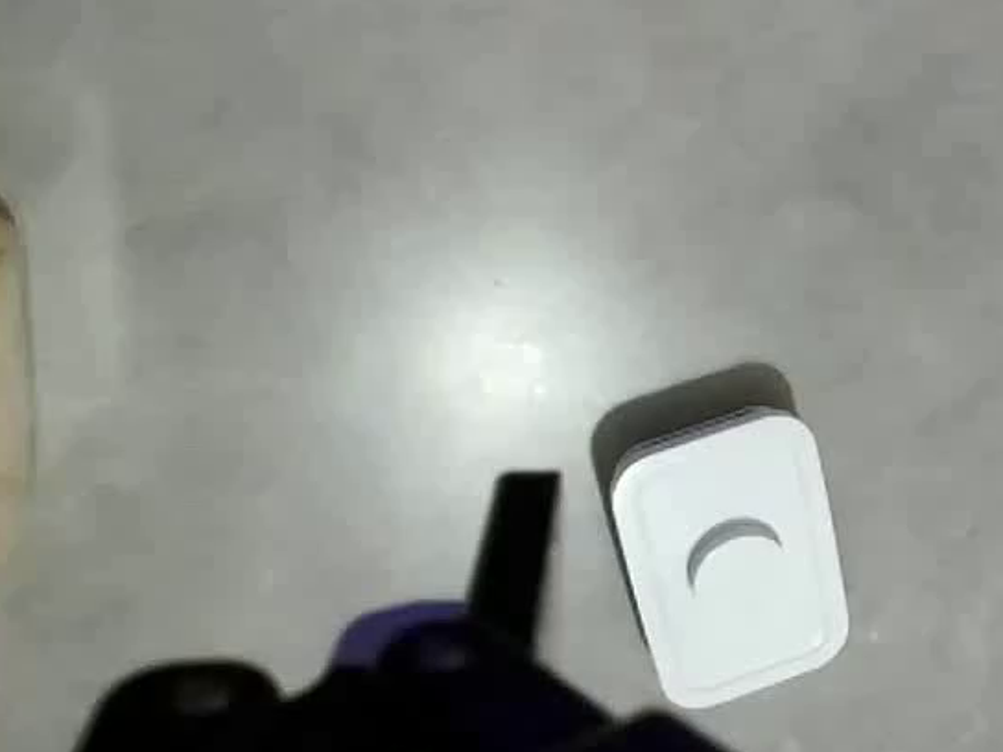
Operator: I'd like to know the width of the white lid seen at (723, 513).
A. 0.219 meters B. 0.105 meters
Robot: B
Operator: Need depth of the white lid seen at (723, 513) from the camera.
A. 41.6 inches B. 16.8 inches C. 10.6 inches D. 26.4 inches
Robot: D
